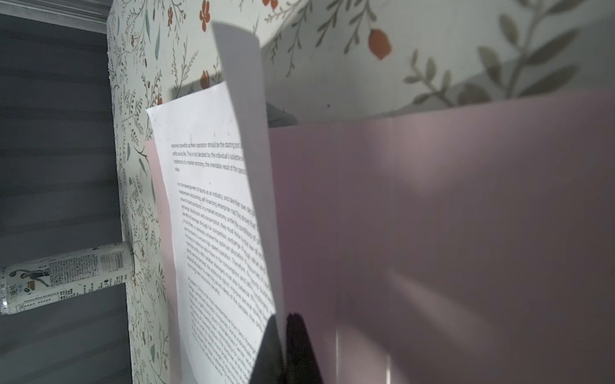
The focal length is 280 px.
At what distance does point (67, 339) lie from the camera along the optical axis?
0.473 meters

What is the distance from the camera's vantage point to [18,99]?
0.404 metres

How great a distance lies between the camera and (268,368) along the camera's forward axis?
7.2 cm

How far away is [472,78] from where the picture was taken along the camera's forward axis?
0.069 meters

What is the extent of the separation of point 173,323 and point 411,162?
0.279m

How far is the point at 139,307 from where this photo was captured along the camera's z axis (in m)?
0.405

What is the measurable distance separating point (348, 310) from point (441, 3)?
3.59 inches

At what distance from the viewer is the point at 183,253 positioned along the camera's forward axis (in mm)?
214

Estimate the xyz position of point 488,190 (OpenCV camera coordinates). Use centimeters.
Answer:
(4.2, -0.1, 6.9)

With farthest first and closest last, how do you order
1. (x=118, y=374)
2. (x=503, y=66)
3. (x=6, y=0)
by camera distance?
(x=118, y=374) > (x=6, y=0) > (x=503, y=66)

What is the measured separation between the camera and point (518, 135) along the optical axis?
2.50 inches

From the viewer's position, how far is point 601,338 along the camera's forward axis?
0.196 ft

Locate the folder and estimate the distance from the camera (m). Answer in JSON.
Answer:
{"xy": [509, 249], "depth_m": 0.068}

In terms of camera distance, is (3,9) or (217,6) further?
(3,9)

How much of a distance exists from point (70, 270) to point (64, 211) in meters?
0.154

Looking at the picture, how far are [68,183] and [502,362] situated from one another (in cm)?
59.6

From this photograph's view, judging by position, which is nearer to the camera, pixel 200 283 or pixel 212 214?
pixel 212 214

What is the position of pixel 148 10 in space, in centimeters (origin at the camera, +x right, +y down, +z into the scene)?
(-15.7, -16.8, 25.6)
